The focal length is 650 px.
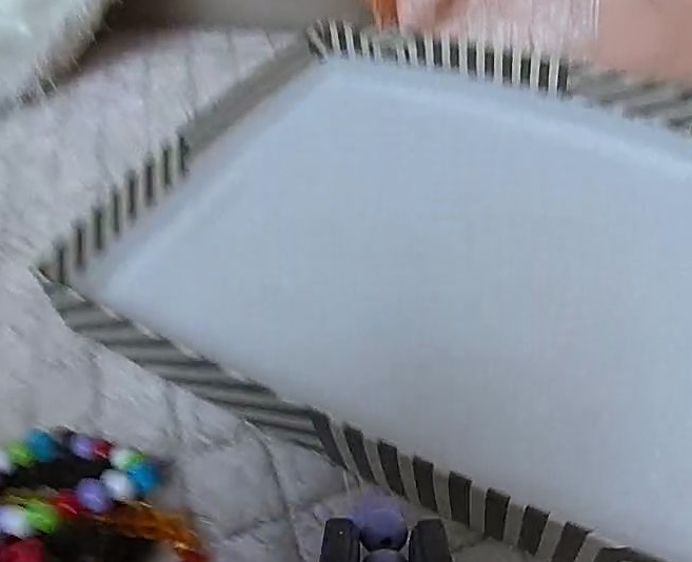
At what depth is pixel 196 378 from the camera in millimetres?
221

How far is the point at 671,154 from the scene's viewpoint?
0.971 ft

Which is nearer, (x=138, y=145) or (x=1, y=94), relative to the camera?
(x=138, y=145)

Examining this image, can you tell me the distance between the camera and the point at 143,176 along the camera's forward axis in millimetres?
291

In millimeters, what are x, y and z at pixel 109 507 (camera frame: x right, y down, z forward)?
(-75, 69, 185)

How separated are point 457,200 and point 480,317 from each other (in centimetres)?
7.1

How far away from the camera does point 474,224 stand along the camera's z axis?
28.0cm

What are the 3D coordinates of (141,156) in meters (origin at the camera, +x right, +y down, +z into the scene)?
(-0.124, -0.078, 0.378)

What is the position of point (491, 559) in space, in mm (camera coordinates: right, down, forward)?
(44, 84, 180)

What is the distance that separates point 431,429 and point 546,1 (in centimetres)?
29.3

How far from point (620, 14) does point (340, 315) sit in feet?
0.834

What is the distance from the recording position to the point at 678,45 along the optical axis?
0.327 meters

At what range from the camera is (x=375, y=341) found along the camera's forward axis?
0.243 meters

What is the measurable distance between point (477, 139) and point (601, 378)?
0.508ft

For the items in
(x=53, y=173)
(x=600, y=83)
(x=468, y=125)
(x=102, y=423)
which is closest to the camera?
(x=102, y=423)

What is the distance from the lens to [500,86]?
0.334 metres

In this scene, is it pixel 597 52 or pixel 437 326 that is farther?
pixel 597 52

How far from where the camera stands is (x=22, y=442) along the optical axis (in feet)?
0.719

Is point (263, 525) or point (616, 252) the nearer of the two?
point (263, 525)

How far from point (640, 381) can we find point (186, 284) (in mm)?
191

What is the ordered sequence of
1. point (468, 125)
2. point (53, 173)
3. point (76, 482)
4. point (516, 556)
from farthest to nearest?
point (53, 173) > point (468, 125) > point (76, 482) > point (516, 556)

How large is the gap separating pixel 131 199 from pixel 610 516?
9.34 inches

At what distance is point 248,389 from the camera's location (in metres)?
0.199
